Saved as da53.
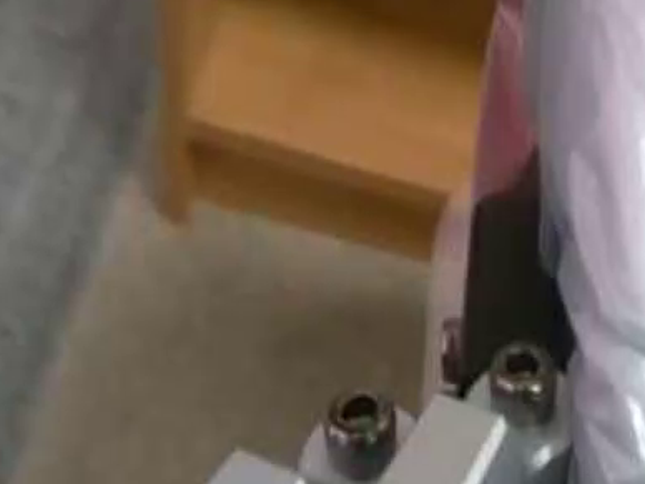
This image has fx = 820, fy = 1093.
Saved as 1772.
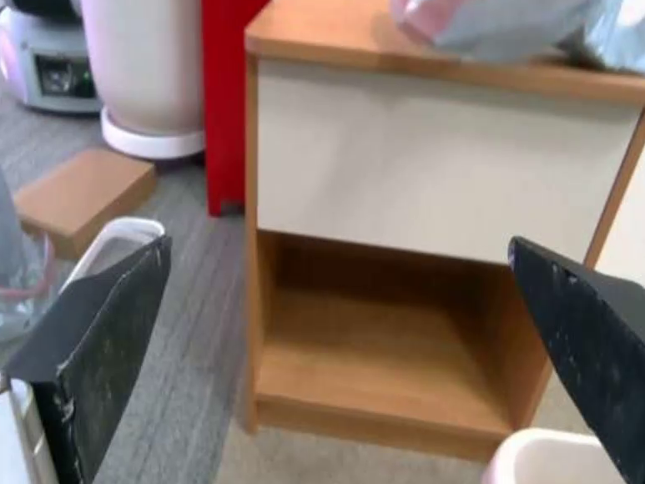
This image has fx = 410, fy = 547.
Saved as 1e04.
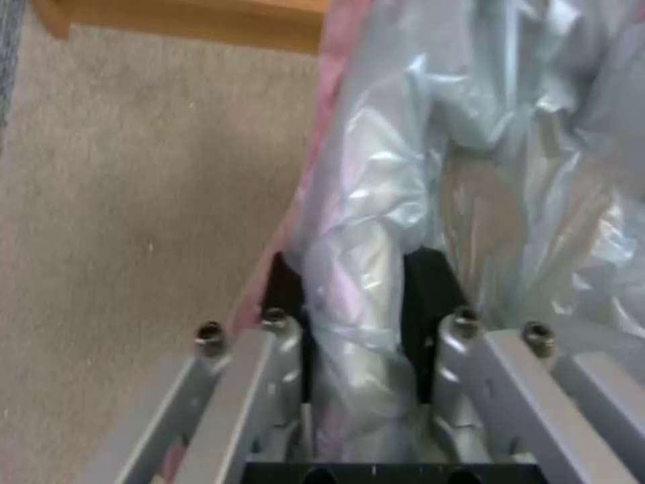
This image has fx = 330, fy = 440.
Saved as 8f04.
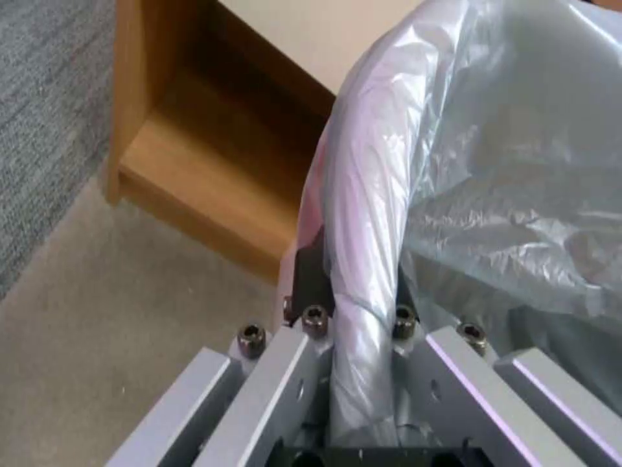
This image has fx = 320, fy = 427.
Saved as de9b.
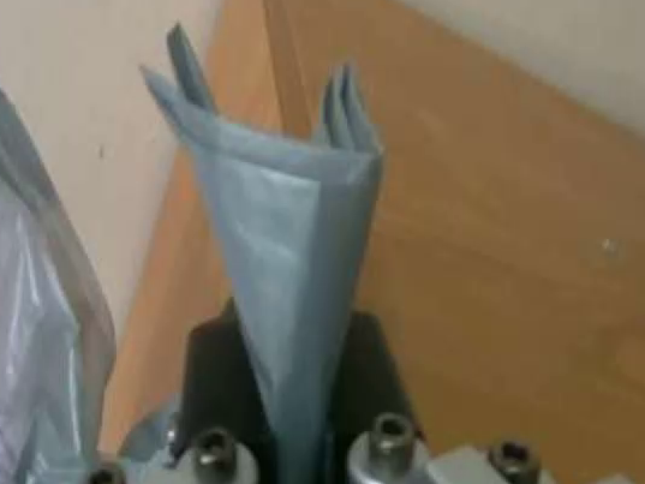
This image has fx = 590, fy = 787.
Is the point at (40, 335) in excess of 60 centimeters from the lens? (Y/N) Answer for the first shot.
N.
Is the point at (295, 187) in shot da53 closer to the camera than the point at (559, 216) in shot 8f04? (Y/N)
N.
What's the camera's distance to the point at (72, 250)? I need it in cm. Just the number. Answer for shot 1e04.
30.6
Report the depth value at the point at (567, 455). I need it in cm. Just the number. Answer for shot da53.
9.5
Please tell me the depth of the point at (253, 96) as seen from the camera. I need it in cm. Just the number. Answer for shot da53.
46.4
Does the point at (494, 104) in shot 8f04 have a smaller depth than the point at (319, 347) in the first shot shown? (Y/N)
Y.
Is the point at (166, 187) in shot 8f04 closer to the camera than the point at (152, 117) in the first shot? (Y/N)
Y.
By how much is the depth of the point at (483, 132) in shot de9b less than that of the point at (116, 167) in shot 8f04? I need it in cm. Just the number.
10.5
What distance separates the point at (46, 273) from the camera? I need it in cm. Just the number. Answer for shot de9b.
14.7
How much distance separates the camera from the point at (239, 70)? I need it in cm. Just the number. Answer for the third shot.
35.9
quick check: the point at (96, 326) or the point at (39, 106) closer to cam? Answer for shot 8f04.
point at (96, 326)
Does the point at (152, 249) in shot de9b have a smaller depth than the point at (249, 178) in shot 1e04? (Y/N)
N.
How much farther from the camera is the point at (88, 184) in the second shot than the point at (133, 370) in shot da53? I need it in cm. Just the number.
49.0
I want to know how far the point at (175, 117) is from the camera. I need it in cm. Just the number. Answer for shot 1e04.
34.2
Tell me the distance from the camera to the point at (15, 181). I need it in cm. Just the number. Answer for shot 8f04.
38.4
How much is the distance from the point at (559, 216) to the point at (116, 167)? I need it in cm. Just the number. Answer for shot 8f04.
43.6
